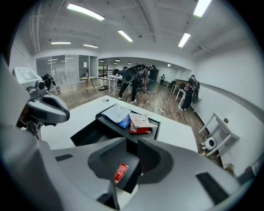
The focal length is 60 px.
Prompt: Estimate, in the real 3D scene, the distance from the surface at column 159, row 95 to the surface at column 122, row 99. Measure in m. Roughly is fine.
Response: About 2.26 m, straight-line.

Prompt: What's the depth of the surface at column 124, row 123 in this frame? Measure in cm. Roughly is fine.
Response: Close to 22 cm.

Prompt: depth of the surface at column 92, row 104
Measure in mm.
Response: Looks like 426 mm.

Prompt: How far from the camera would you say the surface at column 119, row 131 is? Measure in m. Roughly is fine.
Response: It's about 0.20 m away.

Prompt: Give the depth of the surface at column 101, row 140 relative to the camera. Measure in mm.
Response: Approximately 211 mm.

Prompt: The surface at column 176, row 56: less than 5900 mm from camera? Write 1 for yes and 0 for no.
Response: 1

